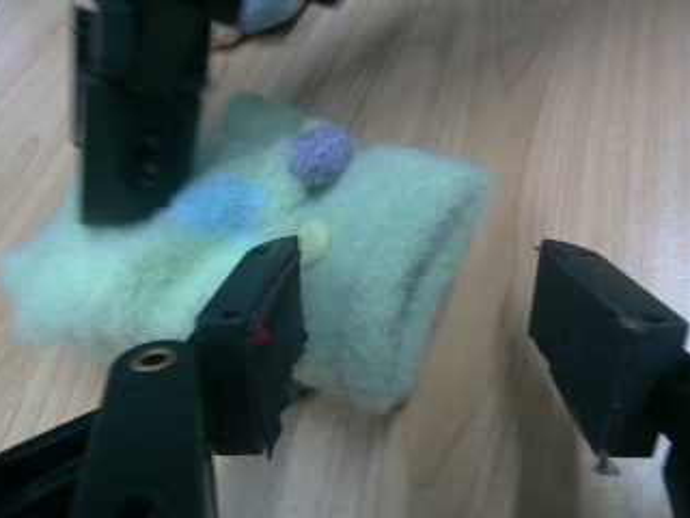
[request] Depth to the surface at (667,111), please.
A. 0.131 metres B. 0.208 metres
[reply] A.
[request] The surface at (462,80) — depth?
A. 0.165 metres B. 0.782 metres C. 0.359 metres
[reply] A.
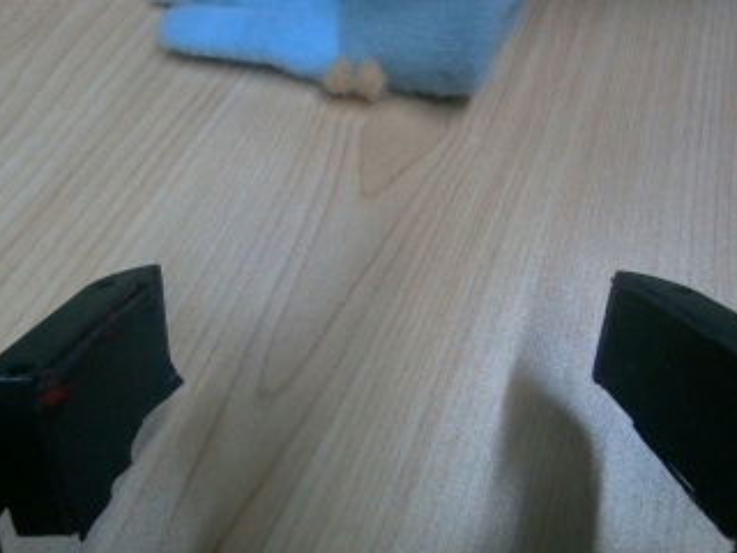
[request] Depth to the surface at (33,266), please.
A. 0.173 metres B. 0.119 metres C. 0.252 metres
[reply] B.
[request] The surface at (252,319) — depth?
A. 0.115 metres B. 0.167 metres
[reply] A.
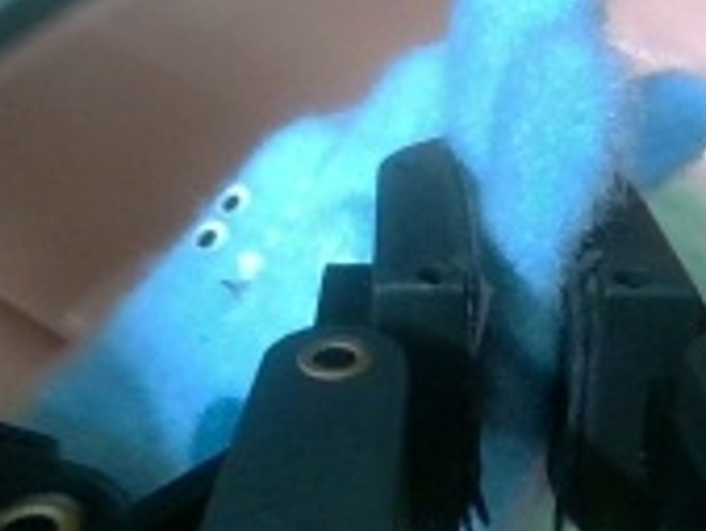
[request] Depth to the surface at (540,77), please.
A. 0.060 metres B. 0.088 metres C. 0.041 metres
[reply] B.
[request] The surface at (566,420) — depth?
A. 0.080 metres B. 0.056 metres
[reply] A.
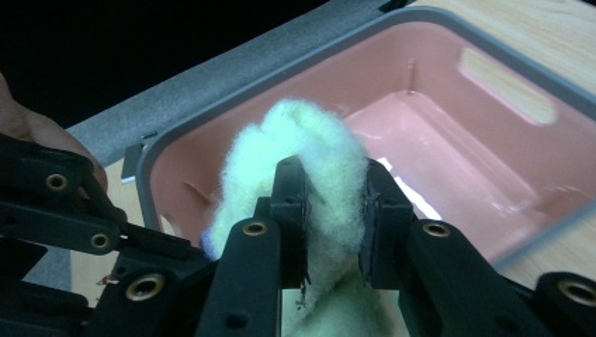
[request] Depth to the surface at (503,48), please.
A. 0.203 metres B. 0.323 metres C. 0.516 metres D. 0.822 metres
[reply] A.
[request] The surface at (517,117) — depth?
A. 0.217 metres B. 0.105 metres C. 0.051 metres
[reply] A.
